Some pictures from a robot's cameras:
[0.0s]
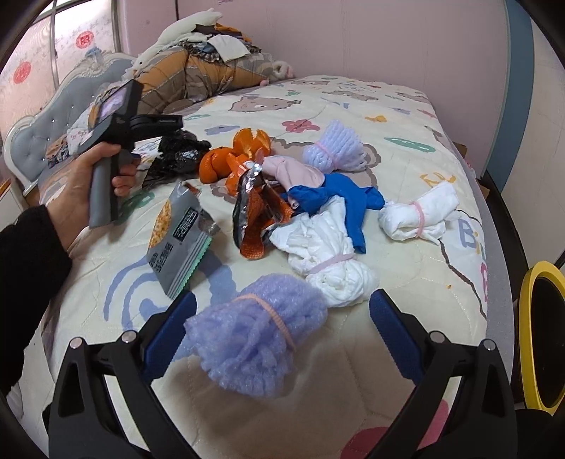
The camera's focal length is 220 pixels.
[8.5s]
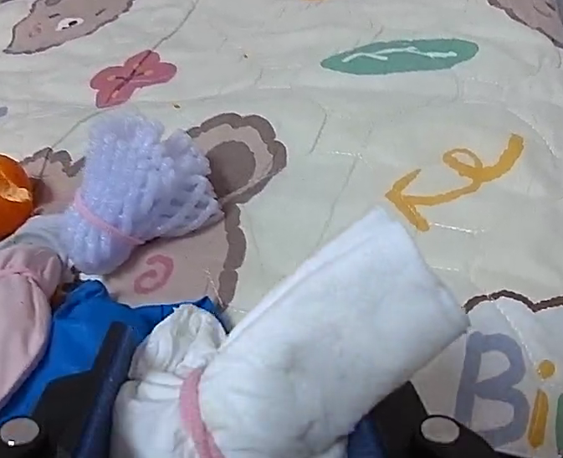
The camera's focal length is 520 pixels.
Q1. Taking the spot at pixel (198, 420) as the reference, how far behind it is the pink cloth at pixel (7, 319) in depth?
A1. 0.101 m

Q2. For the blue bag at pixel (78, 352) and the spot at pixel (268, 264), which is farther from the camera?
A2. the spot at pixel (268, 264)

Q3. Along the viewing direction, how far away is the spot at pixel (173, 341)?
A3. 0.109 m

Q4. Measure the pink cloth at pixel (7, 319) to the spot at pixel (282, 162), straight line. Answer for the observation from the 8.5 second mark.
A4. 0.162 m

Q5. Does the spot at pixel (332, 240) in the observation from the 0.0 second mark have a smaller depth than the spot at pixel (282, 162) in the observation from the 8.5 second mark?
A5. yes

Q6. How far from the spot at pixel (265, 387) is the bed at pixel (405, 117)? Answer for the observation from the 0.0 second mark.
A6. 0.668 m

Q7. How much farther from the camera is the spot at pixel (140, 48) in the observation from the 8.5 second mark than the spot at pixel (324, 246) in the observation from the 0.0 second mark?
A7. 0.325 m

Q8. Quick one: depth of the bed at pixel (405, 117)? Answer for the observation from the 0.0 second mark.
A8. 0.486 m

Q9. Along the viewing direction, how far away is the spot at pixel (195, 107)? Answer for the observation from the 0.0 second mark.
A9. 0.891 m

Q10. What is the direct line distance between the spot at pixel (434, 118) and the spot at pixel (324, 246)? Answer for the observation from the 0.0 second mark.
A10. 0.800 m

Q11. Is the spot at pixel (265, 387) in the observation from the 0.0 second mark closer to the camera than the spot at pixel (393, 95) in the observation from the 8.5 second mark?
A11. yes

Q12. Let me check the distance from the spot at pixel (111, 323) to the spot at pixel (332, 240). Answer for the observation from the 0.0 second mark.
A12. 0.182 m

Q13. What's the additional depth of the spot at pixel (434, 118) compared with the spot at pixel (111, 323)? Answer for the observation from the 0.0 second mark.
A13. 0.456 m

